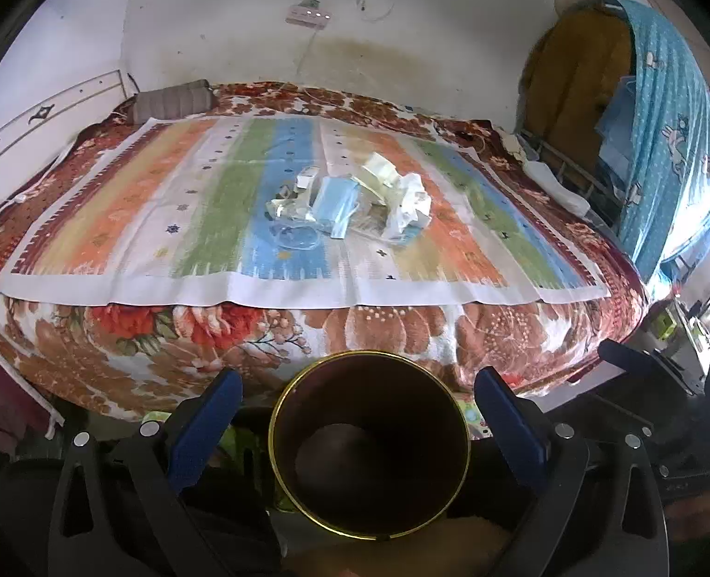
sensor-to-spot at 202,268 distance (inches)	13.1
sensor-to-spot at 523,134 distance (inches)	47.0
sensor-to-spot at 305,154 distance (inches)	26.1
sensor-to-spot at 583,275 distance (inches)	21.5
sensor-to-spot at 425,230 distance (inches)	20.2
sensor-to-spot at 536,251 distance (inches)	22.5
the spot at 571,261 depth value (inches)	23.1
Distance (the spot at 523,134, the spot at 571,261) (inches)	41.1
